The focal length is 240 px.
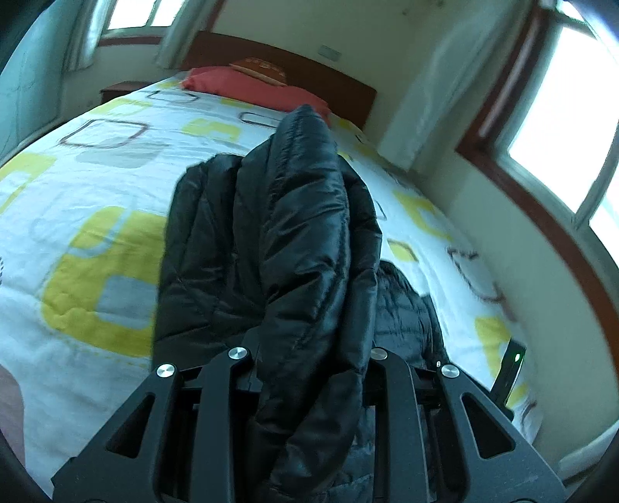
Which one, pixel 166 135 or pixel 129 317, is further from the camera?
pixel 166 135

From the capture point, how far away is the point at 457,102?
82.2 centimetres

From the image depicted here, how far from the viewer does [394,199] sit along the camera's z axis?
0.762 m

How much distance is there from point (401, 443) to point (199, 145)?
62.7cm

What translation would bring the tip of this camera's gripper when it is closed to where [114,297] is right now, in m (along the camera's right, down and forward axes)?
(-0.209, 0.015, 0.057)

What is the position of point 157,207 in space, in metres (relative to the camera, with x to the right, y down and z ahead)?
(-0.231, -0.066, 0.306)

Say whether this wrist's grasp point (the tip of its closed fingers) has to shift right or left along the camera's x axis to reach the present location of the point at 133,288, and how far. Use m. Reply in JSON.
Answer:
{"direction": "left", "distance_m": 0.194}

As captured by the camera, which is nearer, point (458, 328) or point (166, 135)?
point (458, 328)

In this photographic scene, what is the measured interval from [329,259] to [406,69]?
6.310 feet

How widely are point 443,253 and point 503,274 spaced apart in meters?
0.333

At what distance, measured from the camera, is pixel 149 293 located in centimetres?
21.4

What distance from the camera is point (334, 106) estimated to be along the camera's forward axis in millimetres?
1571

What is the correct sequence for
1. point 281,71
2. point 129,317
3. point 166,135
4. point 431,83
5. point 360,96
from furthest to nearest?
1. point 360,96
2. point 281,71
3. point 431,83
4. point 166,135
5. point 129,317

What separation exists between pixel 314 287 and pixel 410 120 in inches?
38.38

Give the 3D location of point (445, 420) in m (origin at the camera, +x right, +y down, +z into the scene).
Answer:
(0.038, 0.047, 0.045)

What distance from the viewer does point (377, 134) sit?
5.177 feet

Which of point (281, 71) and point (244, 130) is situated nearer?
point (244, 130)

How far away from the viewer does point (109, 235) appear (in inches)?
9.14

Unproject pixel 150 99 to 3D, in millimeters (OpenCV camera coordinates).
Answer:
(-647, -618, 656)

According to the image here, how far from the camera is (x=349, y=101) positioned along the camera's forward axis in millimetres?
1565

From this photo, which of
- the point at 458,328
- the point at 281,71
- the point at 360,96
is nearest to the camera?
the point at 458,328

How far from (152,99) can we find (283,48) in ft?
3.757

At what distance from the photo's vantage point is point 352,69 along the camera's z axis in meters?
1.449

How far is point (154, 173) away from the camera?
0.359 metres

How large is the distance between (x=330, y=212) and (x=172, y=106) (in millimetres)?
925

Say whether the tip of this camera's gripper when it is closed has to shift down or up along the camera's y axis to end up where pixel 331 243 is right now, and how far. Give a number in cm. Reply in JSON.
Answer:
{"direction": "up", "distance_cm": 3.8}

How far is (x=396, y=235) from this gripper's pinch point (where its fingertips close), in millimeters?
493
